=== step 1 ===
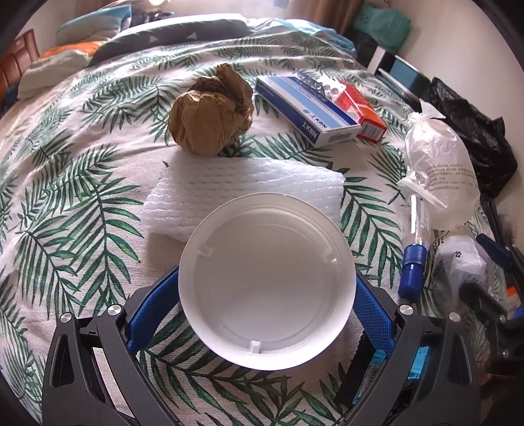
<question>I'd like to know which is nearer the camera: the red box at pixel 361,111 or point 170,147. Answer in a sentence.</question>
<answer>Checking the red box at pixel 361,111 against point 170,147, the one with less depth is point 170,147.</answer>
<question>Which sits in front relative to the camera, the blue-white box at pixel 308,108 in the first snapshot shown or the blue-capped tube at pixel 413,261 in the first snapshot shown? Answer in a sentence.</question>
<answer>Between the blue-white box at pixel 308,108 in the first snapshot shown and the blue-capped tube at pixel 413,261 in the first snapshot shown, the one more in the foreground is the blue-capped tube.</answer>
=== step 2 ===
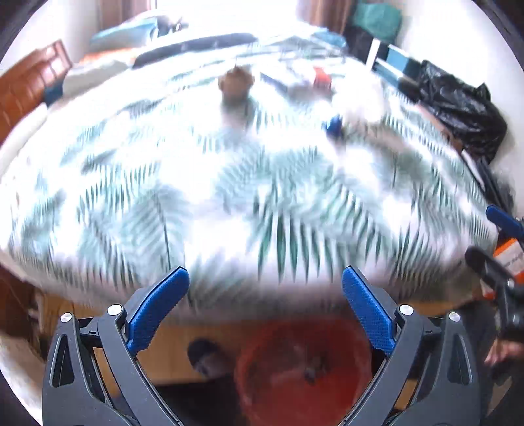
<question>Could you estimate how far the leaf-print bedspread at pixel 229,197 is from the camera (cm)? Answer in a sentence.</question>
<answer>In this image, the depth of the leaf-print bedspread at pixel 229,197 is roughly 20.2 cm.</answer>
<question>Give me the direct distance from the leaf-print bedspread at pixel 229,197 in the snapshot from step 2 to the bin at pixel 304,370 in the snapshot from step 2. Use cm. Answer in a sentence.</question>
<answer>A straight line from the leaf-print bedspread at pixel 229,197 in the snapshot from step 2 to the bin at pixel 304,370 in the snapshot from step 2 would be 58.4 cm long.</answer>
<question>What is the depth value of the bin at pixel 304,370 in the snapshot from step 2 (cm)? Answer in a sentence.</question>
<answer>Along the camera's viewing axis, the bin at pixel 304,370 in the snapshot from step 2 is 46.5 cm out.</answer>
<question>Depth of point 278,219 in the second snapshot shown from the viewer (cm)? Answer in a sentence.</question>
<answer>From the look of it, point 278,219 in the second snapshot shown is 18.9 cm from the camera.</answer>
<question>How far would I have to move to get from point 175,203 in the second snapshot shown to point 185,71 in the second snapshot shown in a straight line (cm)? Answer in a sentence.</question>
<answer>The estimated distance from point 185,71 in the second snapshot shown to point 175,203 in the second snapshot shown is 49.3 cm.</answer>
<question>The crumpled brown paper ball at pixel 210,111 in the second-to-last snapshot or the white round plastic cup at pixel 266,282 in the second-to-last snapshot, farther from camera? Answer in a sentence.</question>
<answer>Between the crumpled brown paper ball at pixel 210,111 in the second-to-last snapshot and the white round plastic cup at pixel 266,282 in the second-to-last snapshot, the more distant from the lens is the crumpled brown paper ball.</answer>
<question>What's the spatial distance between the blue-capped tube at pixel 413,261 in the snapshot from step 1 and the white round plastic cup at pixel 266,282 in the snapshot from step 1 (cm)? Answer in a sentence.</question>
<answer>Taking depth into account, the blue-capped tube at pixel 413,261 in the snapshot from step 1 and the white round plastic cup at pixel 266,282 in the snapshot from step 1 are 11.4 cm apart.</answer>
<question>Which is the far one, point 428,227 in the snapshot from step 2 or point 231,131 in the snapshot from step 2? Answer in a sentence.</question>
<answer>Seen from the camera, of point 428,227 in the snapshot from step 2 and point 231,131 in the snapshot from step 2 the further one is point 231,131 in the snapshot from step 2.</answer>
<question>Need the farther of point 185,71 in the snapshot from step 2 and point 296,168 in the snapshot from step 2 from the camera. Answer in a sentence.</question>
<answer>Between point 185,71 in the snapshot from step 2 and point 296,168 in the snapshot from step 2, the more distant from the lens is point 185,71 in the snapshot from step 2.</answer>
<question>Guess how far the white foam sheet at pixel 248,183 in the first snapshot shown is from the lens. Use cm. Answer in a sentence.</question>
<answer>Relative to the camera, the white foam sheet at pixel 248,183 in the first snapshot shown sits at a depth of 13.1 cm.</answer>
